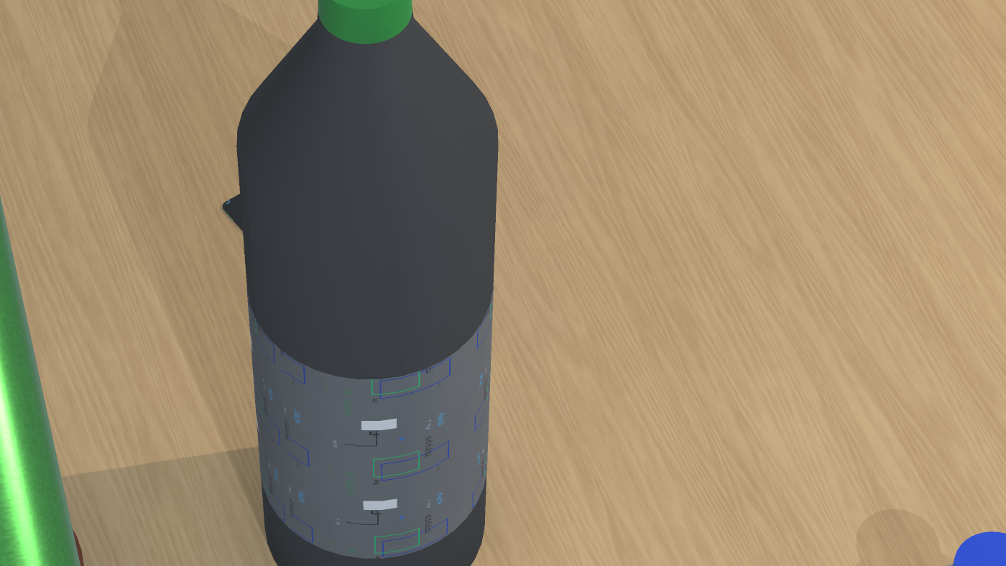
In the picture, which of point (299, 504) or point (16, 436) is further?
point (299, 504)

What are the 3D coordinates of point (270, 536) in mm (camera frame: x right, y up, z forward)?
(-91, -100, 1130)

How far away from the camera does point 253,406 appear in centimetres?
118.4

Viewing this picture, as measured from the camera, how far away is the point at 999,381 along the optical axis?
3.942ft

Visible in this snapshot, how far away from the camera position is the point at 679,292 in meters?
1.226

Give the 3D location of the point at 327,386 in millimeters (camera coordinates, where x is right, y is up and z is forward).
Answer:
(-62, -36, 1009)

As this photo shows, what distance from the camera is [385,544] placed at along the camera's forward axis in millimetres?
1086

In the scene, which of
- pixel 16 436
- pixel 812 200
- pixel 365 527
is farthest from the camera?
pixel 812 200

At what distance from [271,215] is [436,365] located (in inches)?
3.67

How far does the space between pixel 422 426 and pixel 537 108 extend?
291 mm

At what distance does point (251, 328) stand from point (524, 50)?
1.043ft

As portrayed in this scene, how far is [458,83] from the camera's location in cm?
95.0

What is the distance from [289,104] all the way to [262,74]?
36.5 centimetres

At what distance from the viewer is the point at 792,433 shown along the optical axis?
3.879ft

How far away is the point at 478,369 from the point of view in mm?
1039

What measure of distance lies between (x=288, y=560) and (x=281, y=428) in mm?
90

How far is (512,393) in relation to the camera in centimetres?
119.1

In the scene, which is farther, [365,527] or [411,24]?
[365,527]

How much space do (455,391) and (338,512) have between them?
0.076 m

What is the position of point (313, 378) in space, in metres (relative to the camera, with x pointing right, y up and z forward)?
(-0.066, -0.034, 1.009)

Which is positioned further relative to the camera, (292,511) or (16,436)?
(292,511)

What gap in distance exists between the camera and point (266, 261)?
97.6 centimetres

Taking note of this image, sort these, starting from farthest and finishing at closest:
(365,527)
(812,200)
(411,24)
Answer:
(812,200)
(365,527)
(411,24)
